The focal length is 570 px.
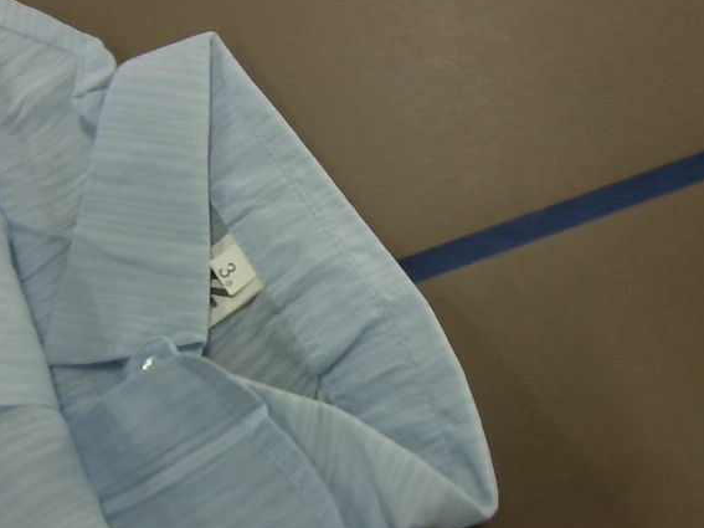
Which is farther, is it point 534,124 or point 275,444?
point 534,124

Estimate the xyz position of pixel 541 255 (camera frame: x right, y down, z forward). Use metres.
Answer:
(0.063, -0.003, 0.191)

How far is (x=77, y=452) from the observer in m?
0.181

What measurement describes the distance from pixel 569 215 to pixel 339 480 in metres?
0.114

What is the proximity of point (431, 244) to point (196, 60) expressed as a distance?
0.112 m

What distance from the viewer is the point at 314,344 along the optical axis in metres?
0.182

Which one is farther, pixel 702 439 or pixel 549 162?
pixel 549 162

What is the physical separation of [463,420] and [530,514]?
3.8 centimetres

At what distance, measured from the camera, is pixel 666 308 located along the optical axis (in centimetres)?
18.1

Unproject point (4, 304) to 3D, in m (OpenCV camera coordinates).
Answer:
(-0.118, 0.014, 0.195)

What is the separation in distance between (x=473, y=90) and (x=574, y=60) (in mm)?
38

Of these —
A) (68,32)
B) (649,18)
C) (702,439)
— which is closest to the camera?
(702,439)

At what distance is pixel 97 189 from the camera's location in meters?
0.208

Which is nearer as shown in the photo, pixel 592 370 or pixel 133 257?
pixel 592 370

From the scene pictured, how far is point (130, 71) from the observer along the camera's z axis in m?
0.219

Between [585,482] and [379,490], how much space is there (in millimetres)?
63

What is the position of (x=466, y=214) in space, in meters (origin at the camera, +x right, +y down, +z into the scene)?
(0.040, -0.017, 0.199)

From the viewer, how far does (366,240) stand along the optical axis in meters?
0.187

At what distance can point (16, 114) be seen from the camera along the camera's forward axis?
0.227 meters

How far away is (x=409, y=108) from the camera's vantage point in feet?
0.702

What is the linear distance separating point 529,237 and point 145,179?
0.136m

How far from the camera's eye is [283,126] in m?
0.205

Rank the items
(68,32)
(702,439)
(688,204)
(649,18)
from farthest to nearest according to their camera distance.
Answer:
(68,32), (649,18), (688,204), (702,439)
